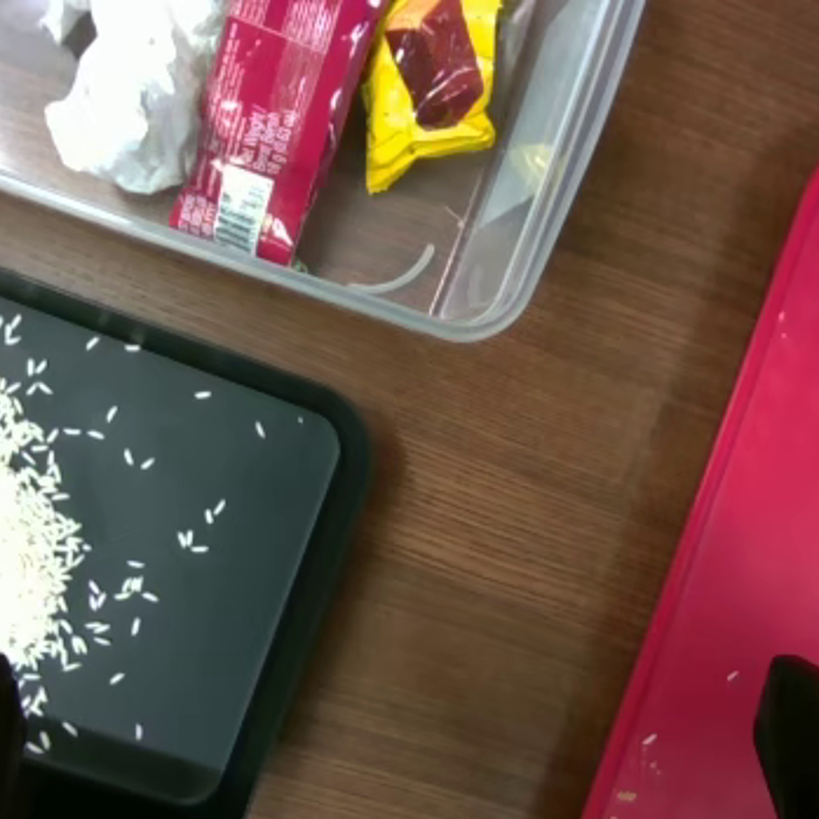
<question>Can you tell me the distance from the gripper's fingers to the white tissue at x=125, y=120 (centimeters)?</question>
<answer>21.1 cm</answer>
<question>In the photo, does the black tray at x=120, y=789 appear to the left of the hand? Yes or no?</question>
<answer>yes</answer>
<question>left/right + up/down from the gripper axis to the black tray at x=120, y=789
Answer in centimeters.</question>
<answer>10.7 cm left and 18.4 cm down</answer>
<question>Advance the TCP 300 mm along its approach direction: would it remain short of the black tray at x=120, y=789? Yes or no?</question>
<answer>no</answer>
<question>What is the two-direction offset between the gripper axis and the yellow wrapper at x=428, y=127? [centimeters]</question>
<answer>1.2 cm right and 4.7 cm up</answer>
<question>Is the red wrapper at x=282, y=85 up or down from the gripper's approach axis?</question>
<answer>up</answer>
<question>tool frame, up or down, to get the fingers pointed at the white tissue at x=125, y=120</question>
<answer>up</answer>
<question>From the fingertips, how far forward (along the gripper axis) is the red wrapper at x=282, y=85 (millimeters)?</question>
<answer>205 mm</answer>
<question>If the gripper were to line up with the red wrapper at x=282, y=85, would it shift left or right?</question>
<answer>left</answer>
